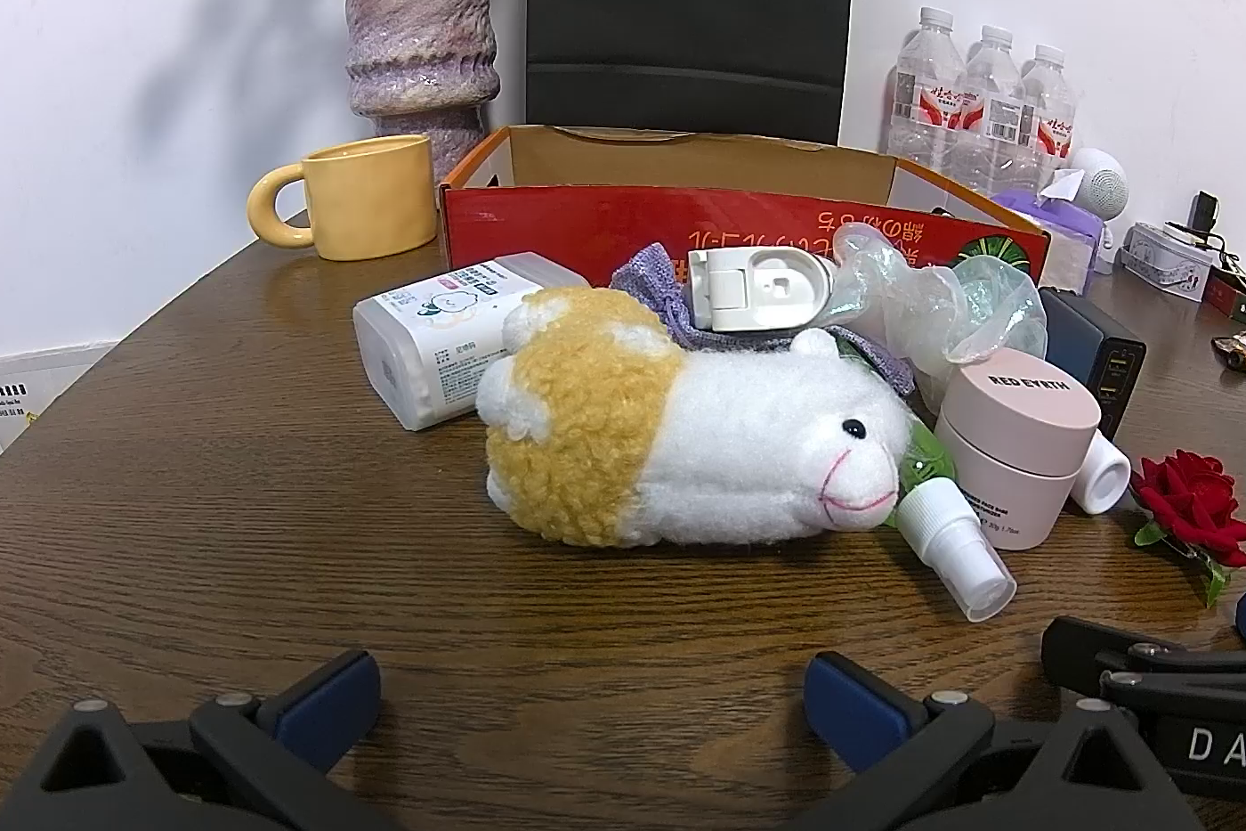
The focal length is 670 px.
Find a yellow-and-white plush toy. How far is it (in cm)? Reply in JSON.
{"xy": [619, 434], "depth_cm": 15.9}
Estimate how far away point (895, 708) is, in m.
0.101
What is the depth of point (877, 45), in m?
0.488
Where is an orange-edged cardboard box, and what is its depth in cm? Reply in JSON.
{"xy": [575, 197], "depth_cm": 28.2}
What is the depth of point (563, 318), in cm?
18.8
